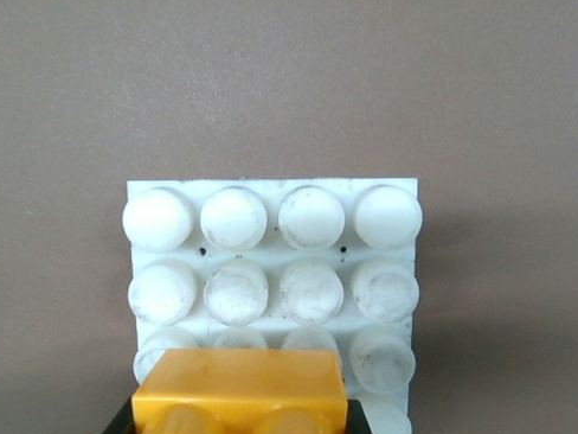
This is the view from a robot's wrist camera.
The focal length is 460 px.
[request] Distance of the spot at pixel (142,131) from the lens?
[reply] 20.3 cm.
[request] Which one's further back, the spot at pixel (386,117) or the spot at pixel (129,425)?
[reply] The spot at pixel (386,117).
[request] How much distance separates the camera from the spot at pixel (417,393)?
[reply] 22.3 cm.
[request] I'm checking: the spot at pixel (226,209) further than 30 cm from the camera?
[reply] No.
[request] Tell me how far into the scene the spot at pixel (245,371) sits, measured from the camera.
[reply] 15.0 cm.
